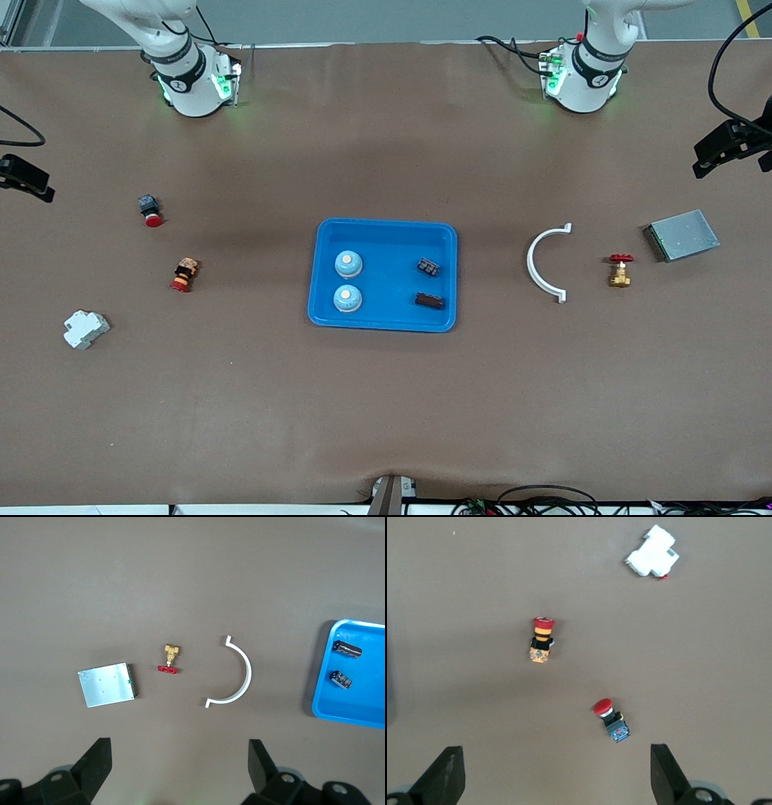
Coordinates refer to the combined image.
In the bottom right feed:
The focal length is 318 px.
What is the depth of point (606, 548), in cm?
56.0
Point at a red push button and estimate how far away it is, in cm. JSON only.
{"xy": [611, 719], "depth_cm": 59.1}
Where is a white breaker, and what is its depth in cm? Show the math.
Location: (651, 553)
Edges: (640, 575), (671, 536)
Size in the image = √((671 − 640)² + (575 − 536)²) = 50 px
Physical size ≈ 8.3 cm
Depth = focal length × physical size ÷ size in the image = 318 × 8.3 ÷ 50 = 52.8 cm
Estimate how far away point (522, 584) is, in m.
0.569
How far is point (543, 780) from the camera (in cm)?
63.5
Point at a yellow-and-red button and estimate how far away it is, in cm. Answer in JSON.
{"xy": [541, 640], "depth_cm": 56.0}
